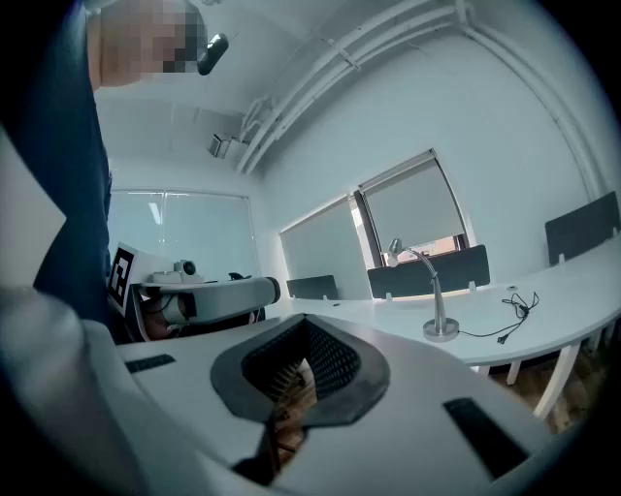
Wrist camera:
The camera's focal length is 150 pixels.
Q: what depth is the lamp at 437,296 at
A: 0.432m
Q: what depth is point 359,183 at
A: 1.286m
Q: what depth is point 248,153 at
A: 1.747m
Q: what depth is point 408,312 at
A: 0.695m
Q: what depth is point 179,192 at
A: 1.483m
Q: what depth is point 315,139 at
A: 1.504m
